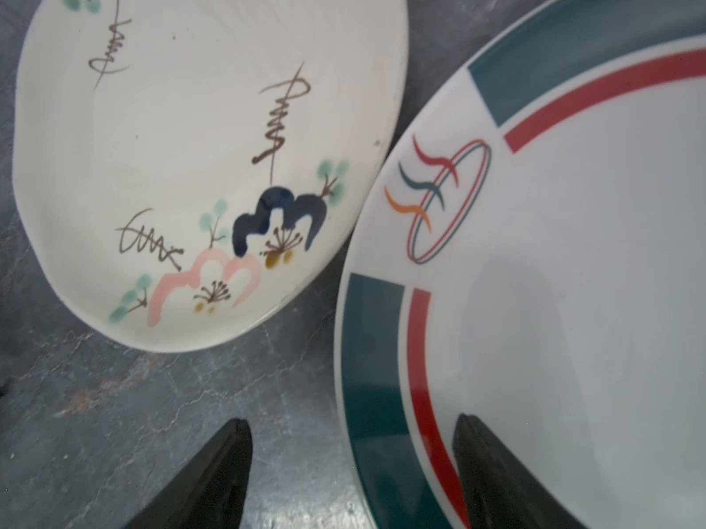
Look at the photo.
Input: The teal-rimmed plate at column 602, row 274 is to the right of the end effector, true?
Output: Yes
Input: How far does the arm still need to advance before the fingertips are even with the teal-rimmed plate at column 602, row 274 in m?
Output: 0.019
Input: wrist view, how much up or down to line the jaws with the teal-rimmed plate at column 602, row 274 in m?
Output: up by 0.043
